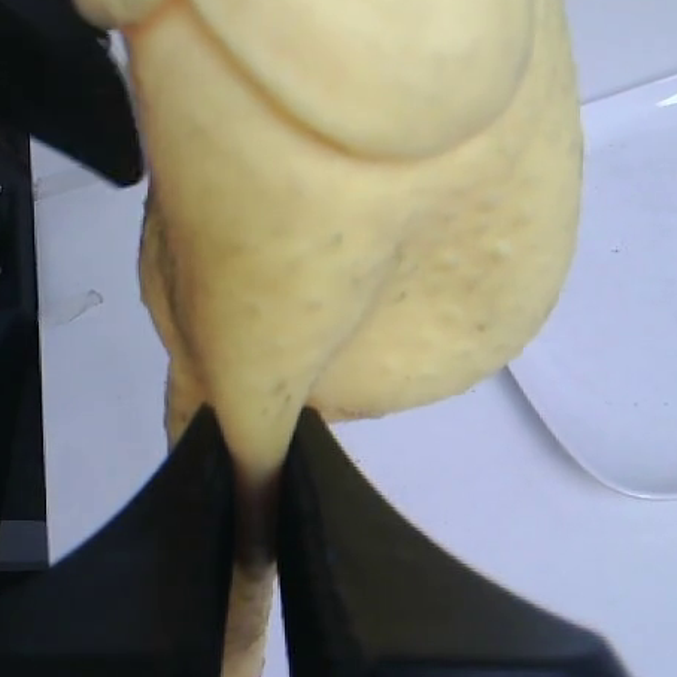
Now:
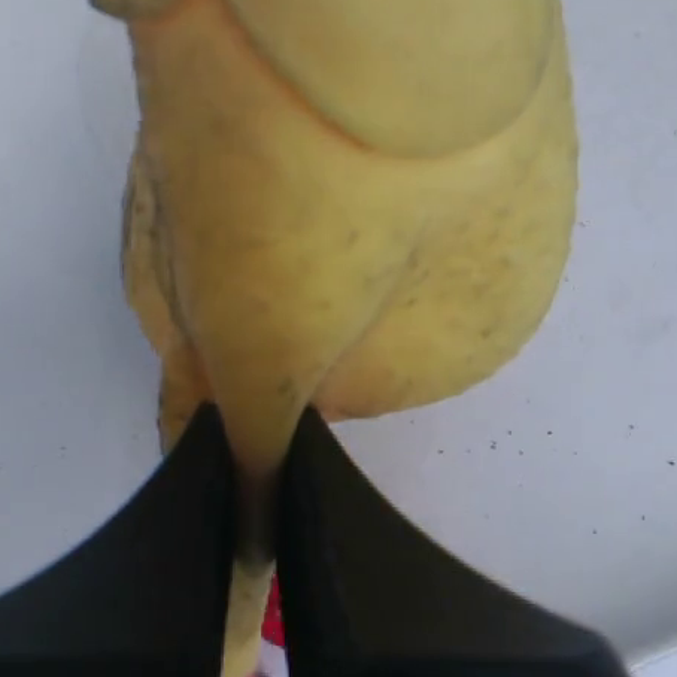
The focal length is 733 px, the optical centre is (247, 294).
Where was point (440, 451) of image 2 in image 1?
[609, 411]
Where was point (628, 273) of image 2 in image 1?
out of view
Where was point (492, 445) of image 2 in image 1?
[638, 413]
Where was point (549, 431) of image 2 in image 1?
[668, 412]
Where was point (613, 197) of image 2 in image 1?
out of view
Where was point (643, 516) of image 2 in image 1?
out of view
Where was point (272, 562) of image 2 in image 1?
on the gripper
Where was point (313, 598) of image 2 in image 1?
on the gripper
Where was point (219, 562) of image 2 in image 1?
on the gripper
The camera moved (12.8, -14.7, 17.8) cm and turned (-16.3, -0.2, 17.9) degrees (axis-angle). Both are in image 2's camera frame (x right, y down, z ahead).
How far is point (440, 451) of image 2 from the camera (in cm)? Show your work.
Same point in image 1: (609, 411)
Lens distortion: small
With the camera's turn undone = (609, 411) rotated by (16.3, 0.2, -17.9) degrees = (604, 84)
Disparity in y = 84 - 451 = -367 px
Pixels from centre = 84 - 294 = -210 px
Depth = (focal length * move down - pixels from centre * move ahead) / disparity = (733 * (-14.7) - (-210) * 17.8) / (-367) = (-10775.1 - (-3738)) / (-367) = -7037.1 / (-367) = 19.2 cm
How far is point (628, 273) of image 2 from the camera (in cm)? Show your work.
Same point in image 1: out of view, so can't triangulate
Depth: about 18.7 cm
